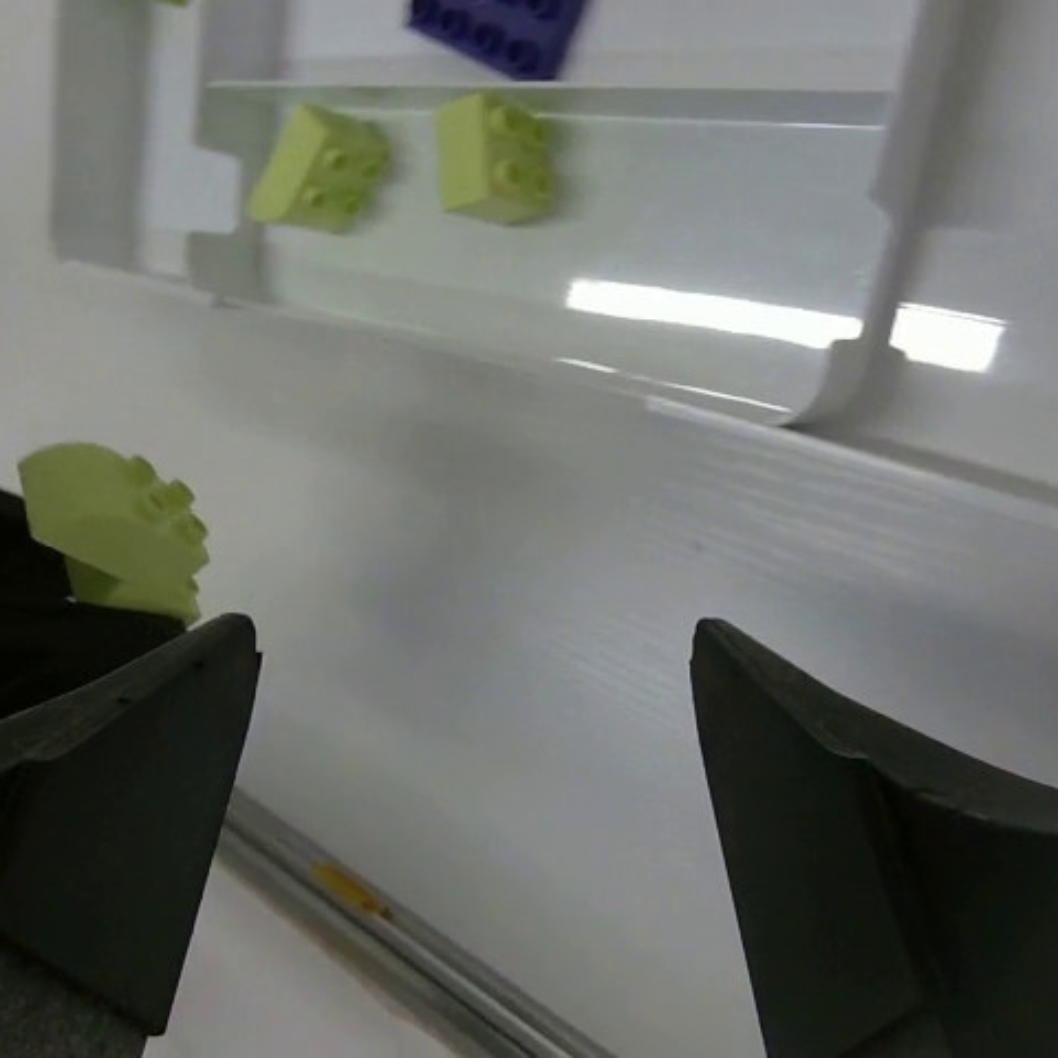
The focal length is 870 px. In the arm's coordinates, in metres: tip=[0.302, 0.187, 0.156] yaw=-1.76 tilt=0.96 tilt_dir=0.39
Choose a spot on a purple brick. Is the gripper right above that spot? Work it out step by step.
Purple brick: pixel (521, 38)
Where the gripper would land: (772, 548)
Gap right in the picture ≈ -0.075 m
Gap up in the picture ≈ 0.155 m
Picture right, in the arm's axes = (cos(yaw), sin(yaw)) = (cos(-1.76), sin(-1.76)) = (-0.188, -0.982)
Picture up, in the arm's axes = (-sin(yaw), cos(yaw)) = (0.982, -0.188)
Move = gap right × picture right + gap up × picture up = -0.075 × (-0.188, -0.982) + 0.155 × (0.982, -0.188) = (0.166, 0.045) m
Target = tip + move = (0.302, 0.187) + (0.166, 0.045) = (0.468, 0.232) m
Length of the move = √(0.166² + 0.045²) = 0.172 m
Lined up (within 0.02 m)? 0.172 ≥ 0.02, so no
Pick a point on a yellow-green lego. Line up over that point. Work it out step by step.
Yellow-green lego: pixel (325, 170)
Where the gripper would land: (772, 548)
Gap right in the picture ≈ -0.153 m
Gap up in the picture ≈ 0.125 m
Picture right, in the arm's axes = (cos(yaw), sin(yaw)) = (cos(-1.76), sin(-1.76)) = (-0.188, -0.982)
Picture up, in the arm's axes = (-sin(yaw), cos(yaw)) = (0.982, -0.188)
Move = gap right × picture right + gap up × picture up = -0.153 × (-0.188, -0.982) + 0.125 × (0.982, -0.188) = (0.152, 0.127) m
Target = tip + move = (0.302, 0.187) + (0.152, 0.127) = (0.454, 0.314) m
Length of the move = √(0.152² + 0.127²) = 0.198 m
Already lined up (within 0.02 m)? 0.198 ≥ 0.02, so no
